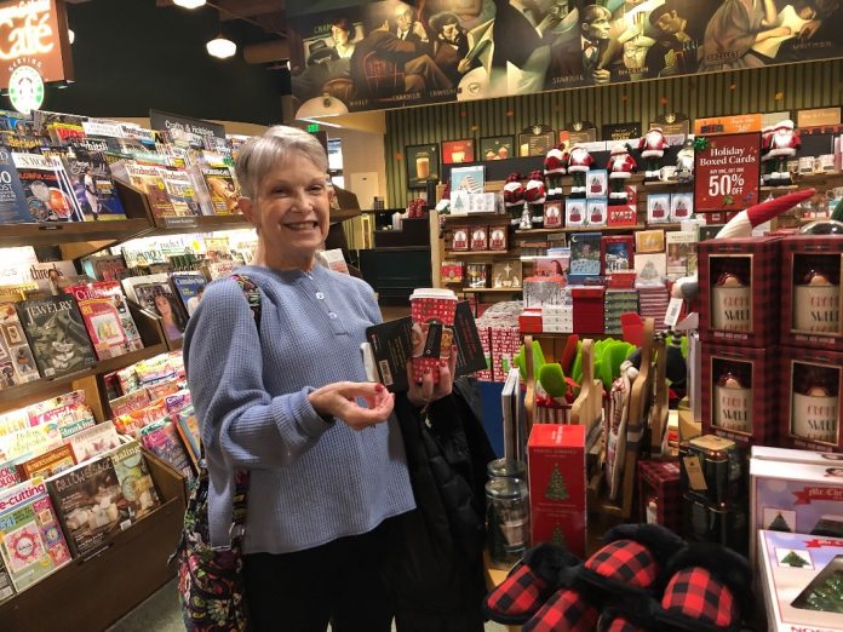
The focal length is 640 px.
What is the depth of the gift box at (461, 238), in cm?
580.5
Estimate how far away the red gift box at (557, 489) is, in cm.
134.6
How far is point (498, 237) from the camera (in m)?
5.70
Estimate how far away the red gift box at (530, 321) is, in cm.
432.0
